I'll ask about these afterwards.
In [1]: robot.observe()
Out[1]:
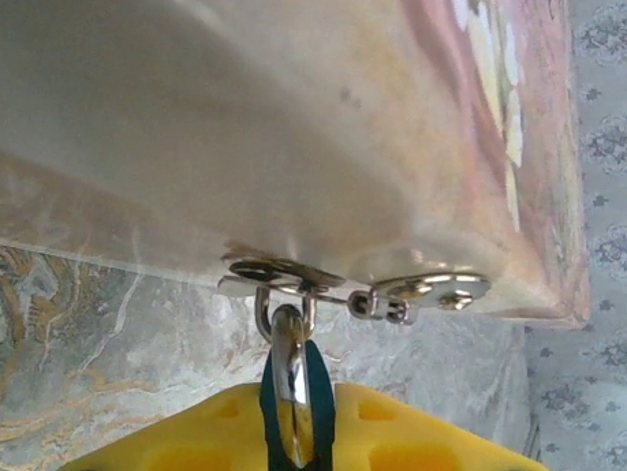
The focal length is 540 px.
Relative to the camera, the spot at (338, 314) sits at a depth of 21.2 centimeters.
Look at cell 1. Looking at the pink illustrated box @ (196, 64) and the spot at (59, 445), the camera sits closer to the pink illustrated box @ (196, 64).
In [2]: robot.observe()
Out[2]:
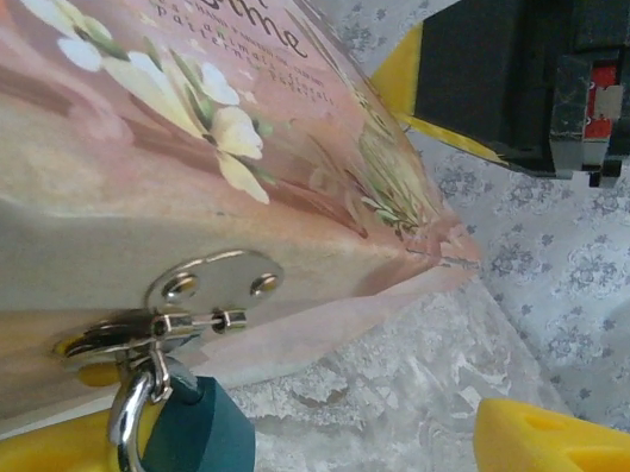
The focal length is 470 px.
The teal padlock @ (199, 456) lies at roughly 7.3 centimeters from the camera.
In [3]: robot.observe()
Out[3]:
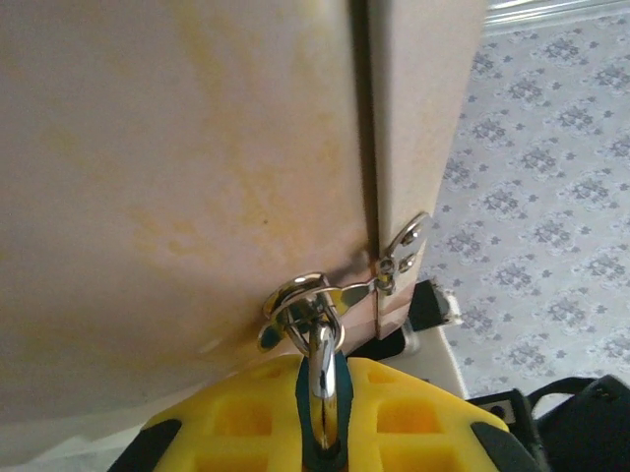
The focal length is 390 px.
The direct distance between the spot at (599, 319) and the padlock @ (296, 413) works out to 63.9 centimeters.
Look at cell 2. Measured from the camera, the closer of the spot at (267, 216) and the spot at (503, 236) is the spot at (267, 216).
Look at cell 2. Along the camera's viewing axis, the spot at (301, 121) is 9.9 centimeters out.
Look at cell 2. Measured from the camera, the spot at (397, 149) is 15.6 centimeters away.
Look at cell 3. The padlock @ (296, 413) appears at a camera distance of 6.7 centimeters.
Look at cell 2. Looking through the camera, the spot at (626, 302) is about 51.1 centimeters away.
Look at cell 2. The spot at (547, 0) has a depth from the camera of 16.0 centimeters.
